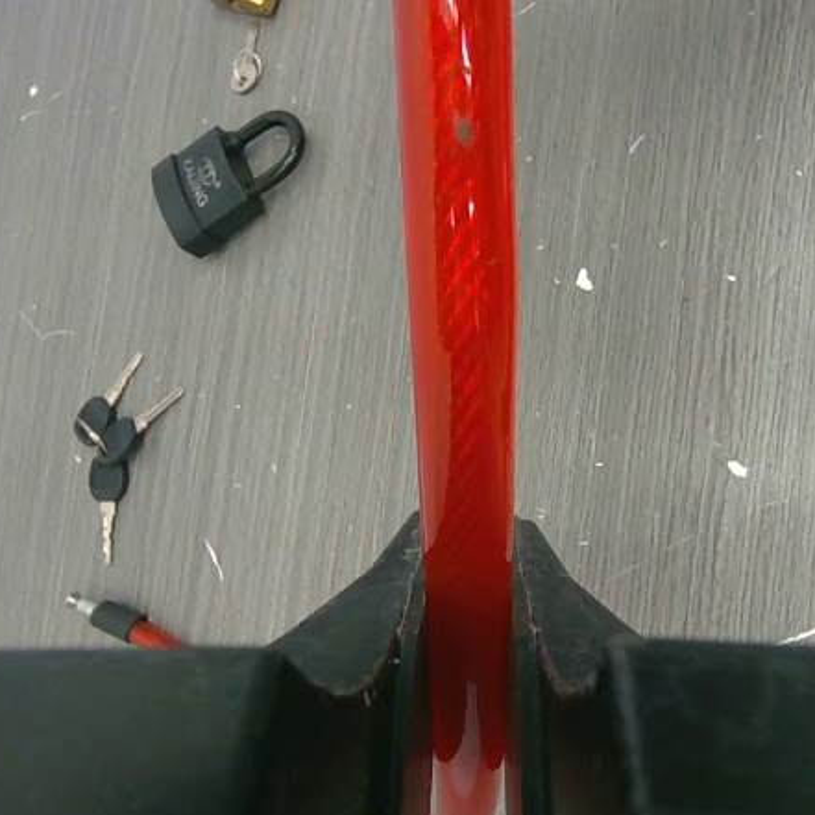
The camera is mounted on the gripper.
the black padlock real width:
5.2 centimetres
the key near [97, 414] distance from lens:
42.6 centimetres
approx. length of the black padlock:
9.0 centimetres
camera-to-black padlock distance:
38.4 centimetres
